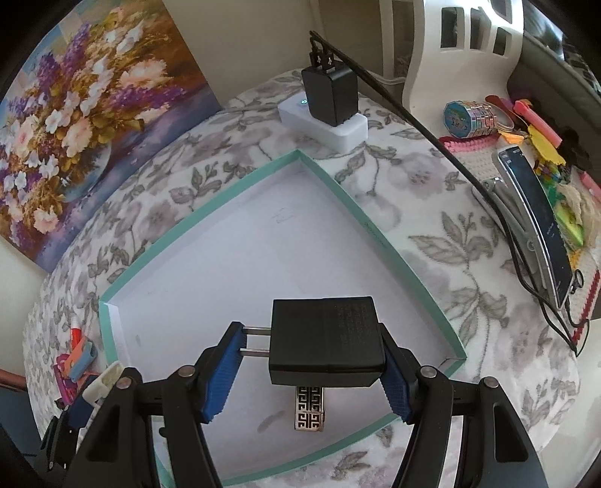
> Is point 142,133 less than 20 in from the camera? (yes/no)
yes
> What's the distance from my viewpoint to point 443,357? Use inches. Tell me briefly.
5.7 in or so.
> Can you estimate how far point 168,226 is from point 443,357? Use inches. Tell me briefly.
approx 12.3 in
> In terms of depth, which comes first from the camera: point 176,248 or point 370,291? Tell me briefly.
Point 370,291, it seems.
